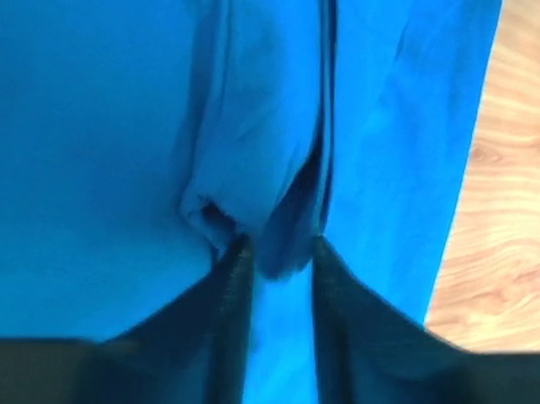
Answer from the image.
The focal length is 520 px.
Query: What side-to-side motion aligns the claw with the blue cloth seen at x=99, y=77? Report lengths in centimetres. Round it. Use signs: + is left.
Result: +4
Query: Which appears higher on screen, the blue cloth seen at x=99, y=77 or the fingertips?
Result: the blue cloth seen at x=99, y=77
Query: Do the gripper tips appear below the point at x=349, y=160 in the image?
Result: yes
